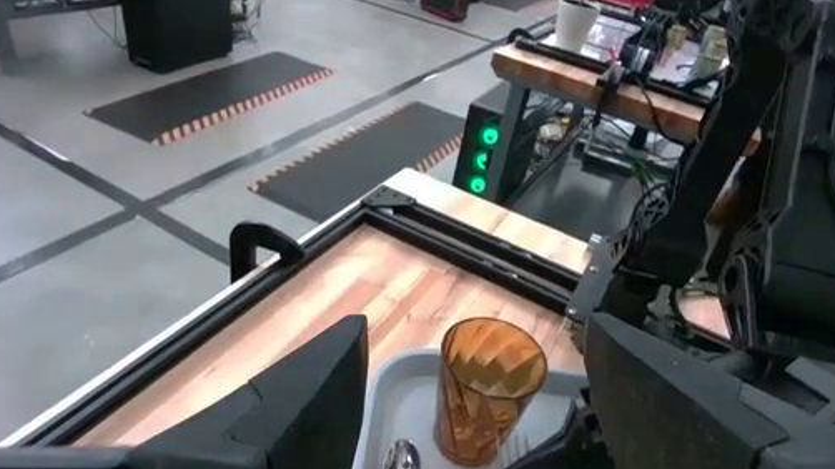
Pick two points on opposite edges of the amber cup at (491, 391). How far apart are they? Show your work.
Real span ≈ 13.2 cm
Edges: (485, 464), (497, 320)
Span in pixels = √((497 - 485)² + (464 - 320)²) = 144 px
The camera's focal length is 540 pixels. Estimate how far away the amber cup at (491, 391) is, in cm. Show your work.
Depth = focal length · real span / span in pixels = 540 · 13.2 / 144 = 49.5 cm
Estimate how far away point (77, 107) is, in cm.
271.7
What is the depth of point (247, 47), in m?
3.825
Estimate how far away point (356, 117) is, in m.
3.203
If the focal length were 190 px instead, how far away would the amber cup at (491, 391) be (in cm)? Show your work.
Depth = focal length · real span / span in pixels = 190 · 13.2 / 144 = 17.4 cm
